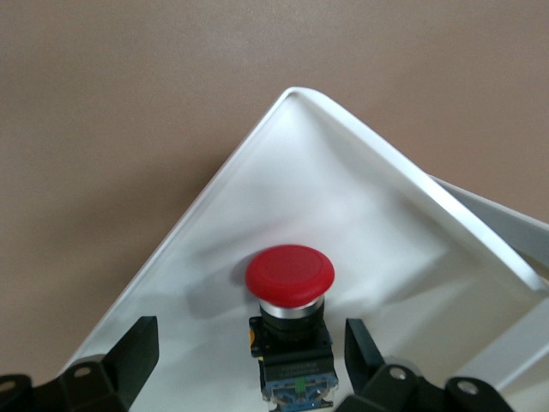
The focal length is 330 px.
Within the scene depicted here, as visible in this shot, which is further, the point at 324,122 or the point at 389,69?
the point at 389,69

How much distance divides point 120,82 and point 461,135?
30.5 centimetres

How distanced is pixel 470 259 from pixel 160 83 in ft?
0.830

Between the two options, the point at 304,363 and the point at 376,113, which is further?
the point at 376,113

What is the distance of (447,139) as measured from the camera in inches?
12.21

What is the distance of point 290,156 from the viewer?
0.550ft

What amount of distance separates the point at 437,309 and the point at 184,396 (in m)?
0.166

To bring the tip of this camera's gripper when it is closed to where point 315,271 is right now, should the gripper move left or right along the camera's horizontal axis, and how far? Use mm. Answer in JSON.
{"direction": "right", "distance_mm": 30}

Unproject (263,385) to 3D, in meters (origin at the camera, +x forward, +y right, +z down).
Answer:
(0.179, -0.007, 0.097)

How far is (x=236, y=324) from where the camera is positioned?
0.653ft

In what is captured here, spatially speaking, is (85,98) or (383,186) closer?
(383,186)

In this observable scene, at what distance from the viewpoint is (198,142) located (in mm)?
288

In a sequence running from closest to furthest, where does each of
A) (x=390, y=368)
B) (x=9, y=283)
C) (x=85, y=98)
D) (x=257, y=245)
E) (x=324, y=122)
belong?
(x=390, y=368) → (x=324, y=122) → (x=257, y=245) → (x=85, y=98) → (x=9, y=283)

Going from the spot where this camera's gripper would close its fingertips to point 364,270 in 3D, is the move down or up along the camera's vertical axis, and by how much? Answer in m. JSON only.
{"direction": "up", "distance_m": 0.025}

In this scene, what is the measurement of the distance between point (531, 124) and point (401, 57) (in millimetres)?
149

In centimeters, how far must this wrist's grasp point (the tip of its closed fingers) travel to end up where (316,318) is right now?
3.5

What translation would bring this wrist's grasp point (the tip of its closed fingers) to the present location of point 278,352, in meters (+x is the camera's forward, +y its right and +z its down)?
(0.011, 0.012, 0.017)

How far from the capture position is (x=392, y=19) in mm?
271

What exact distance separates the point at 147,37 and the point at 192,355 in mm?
236

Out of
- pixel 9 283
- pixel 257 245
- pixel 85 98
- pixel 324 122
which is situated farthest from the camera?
pixel 9 283

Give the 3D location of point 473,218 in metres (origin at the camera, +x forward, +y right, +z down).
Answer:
(0.143, 0.086, 0.005)

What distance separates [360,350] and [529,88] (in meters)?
0.315

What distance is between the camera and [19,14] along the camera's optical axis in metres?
0.244

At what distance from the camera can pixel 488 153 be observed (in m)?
0.319

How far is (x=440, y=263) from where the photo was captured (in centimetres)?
17.4

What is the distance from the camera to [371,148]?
0.149 meters

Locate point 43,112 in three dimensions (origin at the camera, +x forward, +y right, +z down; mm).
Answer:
(268, -190, -77)
